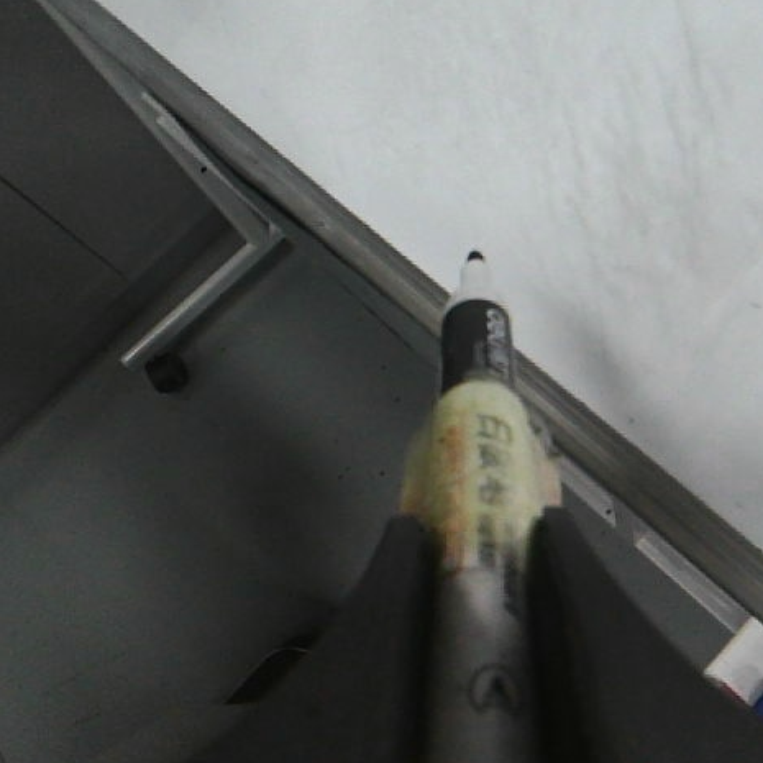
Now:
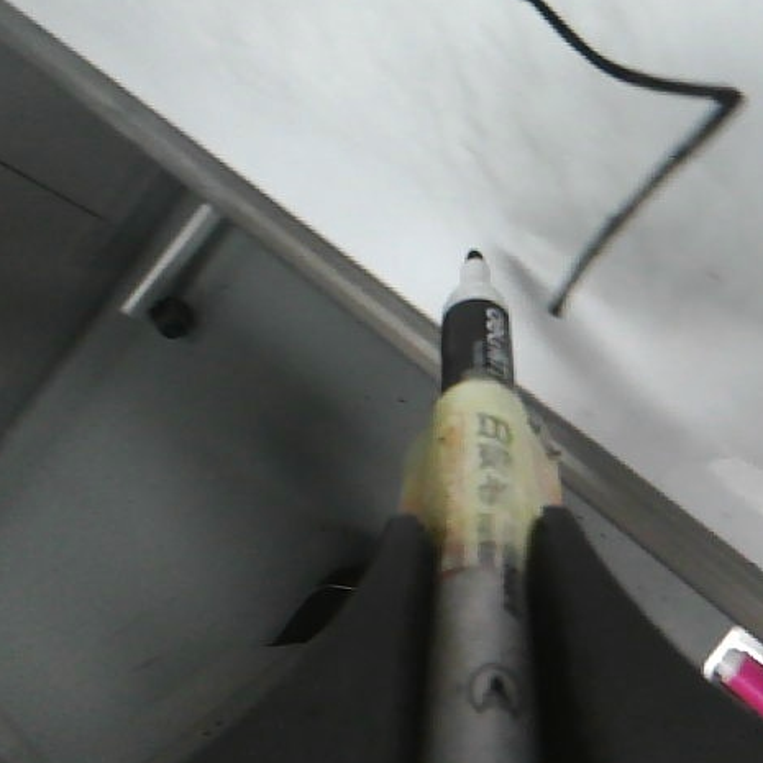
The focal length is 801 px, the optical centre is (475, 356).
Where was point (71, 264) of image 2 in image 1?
[78, 311]
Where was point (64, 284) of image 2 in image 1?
[68, 329]
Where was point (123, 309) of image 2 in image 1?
[122, 360]
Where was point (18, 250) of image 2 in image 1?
[33, 290]
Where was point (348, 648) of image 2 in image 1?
on the gripper
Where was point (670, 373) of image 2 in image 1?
[709, 388]
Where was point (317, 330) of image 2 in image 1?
[308, 400]
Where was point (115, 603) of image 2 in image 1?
[63, 653]
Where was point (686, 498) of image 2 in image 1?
[709, 495]
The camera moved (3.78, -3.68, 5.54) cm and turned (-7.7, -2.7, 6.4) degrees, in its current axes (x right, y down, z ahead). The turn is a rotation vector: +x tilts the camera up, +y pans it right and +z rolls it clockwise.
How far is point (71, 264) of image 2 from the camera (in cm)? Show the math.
Match in image 1: (78, 311)
Lens distortion: small
With the camera's turn undone = (78, 311) rotated by (7.7, 2.7, -6.4) degrees = (111, 246)
Disparity in x = 111 − 71 = 40 px
Pixels from centre = 111 − 475 = -364 px
Depth = (focal length × move right − pixels from centre × move ahead) / disparity = (801 × 3.78 − (-364) × 5.54) / 40 = (3027.78 − (-2016.56)) / 40 = 5044.34 / 40 = 126.1 cm
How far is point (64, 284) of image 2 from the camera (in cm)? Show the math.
Match in image 1: (68, 329)
Lens distortion: small
With the camera's turn undone = (68, 329) rotated by (7.7, 2.7, -6.4) degrees = (104, 265)
Disparity in x = 104 − 64 = 40 px
Pixels from centre = 104 − 475 = -371 px
Depth = (focal length × move right − pixels from centre × move ahead) / disparity = (801 × 3.78 − (-371) × 5.54) / 40 = (3027.78 − (-2055.34)) / 40 = 5083.12 / 40 = 127.1 cm
